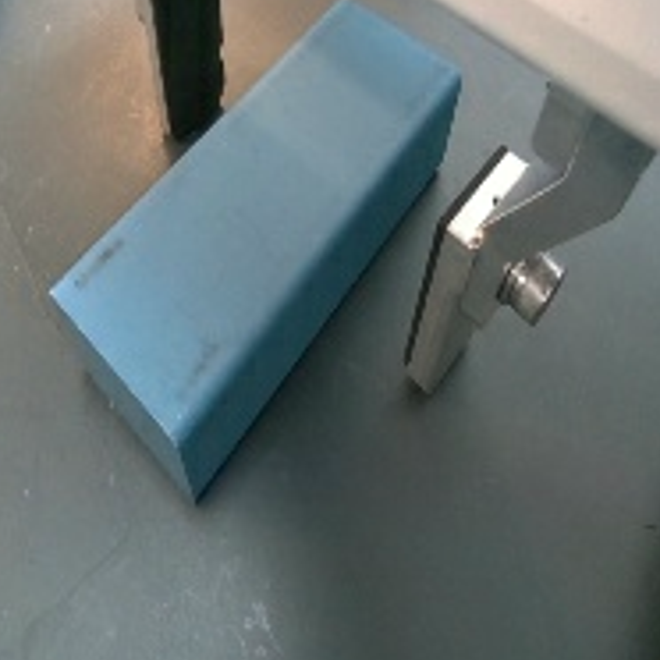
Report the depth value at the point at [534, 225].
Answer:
10 centimeters
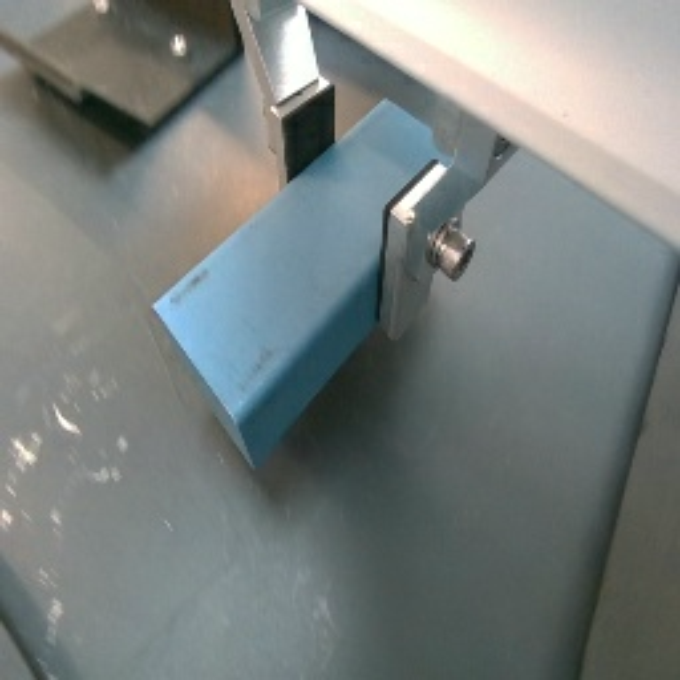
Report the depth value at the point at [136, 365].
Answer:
17 centimeters
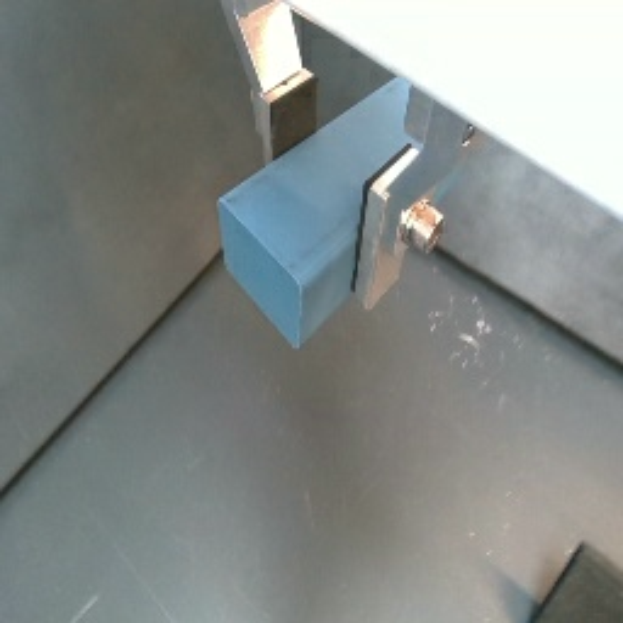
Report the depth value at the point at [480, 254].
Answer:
28 centimeters
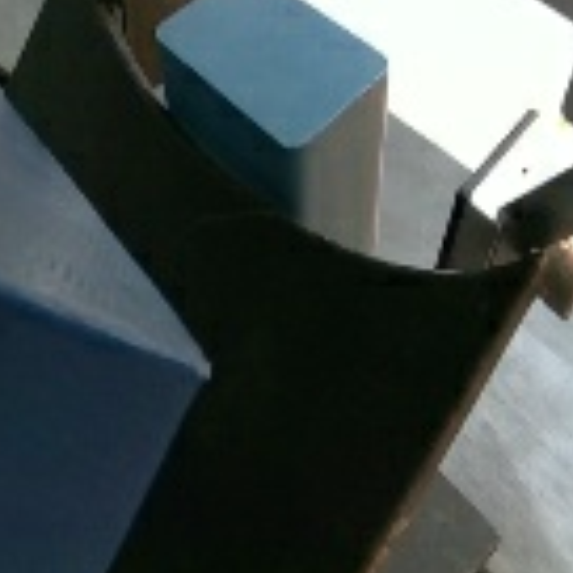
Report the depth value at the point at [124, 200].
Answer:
13 centimeters
